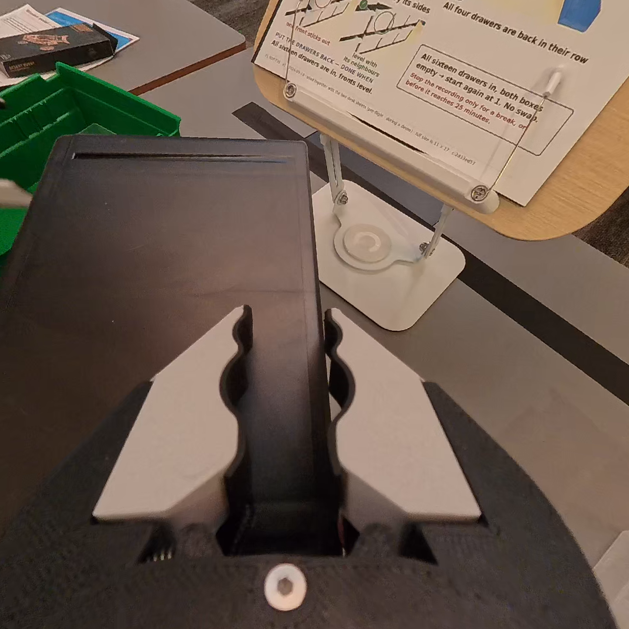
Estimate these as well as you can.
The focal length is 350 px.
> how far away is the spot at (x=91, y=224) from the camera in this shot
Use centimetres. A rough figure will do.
~19 centimetres
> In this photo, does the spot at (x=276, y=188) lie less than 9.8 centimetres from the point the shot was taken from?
No
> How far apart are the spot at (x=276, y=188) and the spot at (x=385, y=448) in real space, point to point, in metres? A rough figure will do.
~0.18 metres
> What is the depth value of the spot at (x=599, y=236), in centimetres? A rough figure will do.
~150 centimetres
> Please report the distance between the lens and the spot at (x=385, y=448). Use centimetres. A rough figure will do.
~7 centimetres
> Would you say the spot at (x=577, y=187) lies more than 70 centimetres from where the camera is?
No
